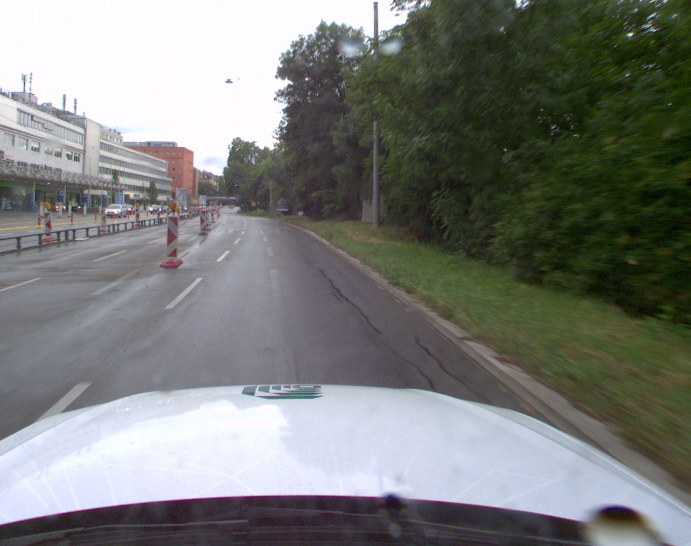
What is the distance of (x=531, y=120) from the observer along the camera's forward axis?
1065cm

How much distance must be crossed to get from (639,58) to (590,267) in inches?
218

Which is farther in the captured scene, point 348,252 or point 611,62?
point 348,252

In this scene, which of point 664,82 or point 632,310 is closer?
point 632,310

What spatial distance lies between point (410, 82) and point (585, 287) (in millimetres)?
6022

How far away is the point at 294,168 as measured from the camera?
3683cm

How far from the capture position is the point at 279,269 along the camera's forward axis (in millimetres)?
11641

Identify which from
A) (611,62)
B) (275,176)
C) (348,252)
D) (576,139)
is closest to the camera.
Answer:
(576,139)

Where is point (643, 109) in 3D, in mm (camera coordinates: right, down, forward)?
(5002, -2817, 8833)

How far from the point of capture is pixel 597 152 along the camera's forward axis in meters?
9.00

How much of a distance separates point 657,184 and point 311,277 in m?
6.00

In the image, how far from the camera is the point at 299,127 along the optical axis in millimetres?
33889

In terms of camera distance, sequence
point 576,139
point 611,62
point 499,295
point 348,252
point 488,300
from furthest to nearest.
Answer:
point 348,252 → point 611,62 → point 576,139 → point 499,295 → point 488,300

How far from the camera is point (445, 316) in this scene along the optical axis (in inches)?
261

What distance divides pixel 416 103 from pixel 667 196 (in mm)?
6119

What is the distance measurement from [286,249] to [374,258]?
18.6 feet

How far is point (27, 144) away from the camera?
7039 centimetres

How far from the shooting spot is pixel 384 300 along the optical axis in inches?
319

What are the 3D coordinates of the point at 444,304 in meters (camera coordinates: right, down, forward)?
(1.26, 0.37, 6.95)

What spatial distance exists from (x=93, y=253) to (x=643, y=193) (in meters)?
14.6

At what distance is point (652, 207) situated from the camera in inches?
289

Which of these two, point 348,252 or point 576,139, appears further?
point 348,252

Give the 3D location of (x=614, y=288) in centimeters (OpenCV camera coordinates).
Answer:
(395, 16, 811)
